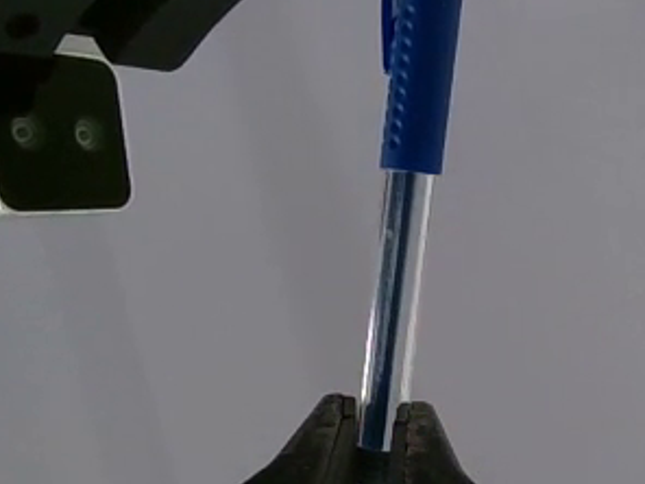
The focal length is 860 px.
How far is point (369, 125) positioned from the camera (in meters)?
0.69

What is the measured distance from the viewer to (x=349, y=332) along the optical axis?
2.179 feet

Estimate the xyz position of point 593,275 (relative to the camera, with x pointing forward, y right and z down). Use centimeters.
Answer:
(64.3, 20.9, 2.6)

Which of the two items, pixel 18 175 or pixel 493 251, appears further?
pixel 493 251

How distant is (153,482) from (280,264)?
0.643 feet

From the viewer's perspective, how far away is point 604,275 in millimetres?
642

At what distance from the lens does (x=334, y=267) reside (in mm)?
674

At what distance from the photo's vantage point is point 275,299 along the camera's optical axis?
2.219ft

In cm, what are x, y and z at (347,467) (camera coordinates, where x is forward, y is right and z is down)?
(11.3, 0.3, 3.0)

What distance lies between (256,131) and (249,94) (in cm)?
3.1

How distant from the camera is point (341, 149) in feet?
2.26

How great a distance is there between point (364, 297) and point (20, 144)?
0.46 m

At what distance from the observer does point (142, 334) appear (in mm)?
686

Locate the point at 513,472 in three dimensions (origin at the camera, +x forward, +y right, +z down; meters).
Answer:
(0.630, 0.145, 0.175)

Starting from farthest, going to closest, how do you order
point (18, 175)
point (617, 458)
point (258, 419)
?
point (258, 419)
point (617, 458)
point (18, 175)

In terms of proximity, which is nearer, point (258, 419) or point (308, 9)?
point (258, 419)

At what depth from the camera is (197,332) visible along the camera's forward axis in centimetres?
68.1

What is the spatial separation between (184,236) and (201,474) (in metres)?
0.19

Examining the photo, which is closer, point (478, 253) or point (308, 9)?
point (478, 253)

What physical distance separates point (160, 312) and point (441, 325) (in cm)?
22.1

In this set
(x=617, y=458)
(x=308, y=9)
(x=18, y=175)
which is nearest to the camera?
(x=18, y=175)

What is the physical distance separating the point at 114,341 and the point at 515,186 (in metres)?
0.34

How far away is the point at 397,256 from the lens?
139 mm
